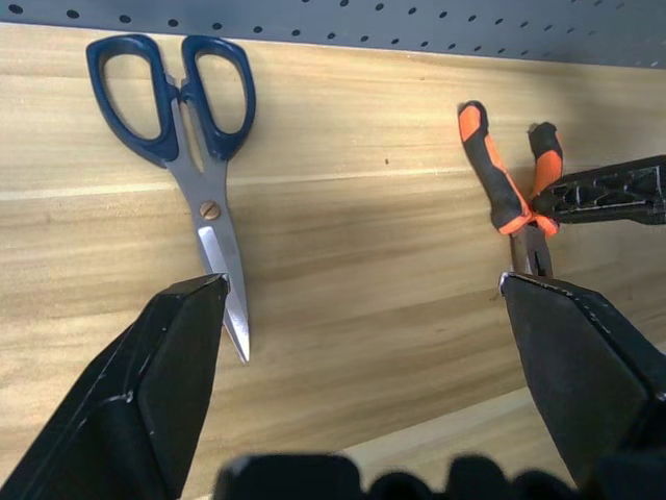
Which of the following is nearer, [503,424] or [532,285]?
[532,285]

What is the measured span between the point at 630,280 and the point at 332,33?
0.855 feet

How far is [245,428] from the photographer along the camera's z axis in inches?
6.93

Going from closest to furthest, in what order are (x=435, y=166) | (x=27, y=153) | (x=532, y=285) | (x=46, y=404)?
(x=532, y=285), (x=46, y=404), (x=27, y=153), (x=435, y=166)

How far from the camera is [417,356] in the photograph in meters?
0.21

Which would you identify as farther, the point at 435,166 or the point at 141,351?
the point at 435,166

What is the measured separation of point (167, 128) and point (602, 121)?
33.6 centimetres

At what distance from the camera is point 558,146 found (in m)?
0.28

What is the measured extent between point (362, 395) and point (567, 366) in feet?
0.43

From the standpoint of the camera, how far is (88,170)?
0.19m

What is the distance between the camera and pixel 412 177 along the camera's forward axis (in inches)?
9.79

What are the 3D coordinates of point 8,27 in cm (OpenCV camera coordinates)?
(-16.1, -11.2, 20.1)

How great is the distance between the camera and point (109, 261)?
0.18 meters

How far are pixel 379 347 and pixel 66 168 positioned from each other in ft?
0.57

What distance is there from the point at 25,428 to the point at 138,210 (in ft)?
0.32

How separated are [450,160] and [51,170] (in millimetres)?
220

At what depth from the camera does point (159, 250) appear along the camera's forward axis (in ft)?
0.62

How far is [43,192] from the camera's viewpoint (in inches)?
7.13

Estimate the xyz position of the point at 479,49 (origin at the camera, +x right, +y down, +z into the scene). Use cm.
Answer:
(11.1, -15.3, 30.5)

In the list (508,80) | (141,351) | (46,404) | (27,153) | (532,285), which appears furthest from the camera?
(508,80)

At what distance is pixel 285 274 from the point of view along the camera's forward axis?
20.3 cm

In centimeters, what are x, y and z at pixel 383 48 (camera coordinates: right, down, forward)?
(3.5, -14.1, 28.0)

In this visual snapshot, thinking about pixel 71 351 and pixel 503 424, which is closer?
pixel 71 351
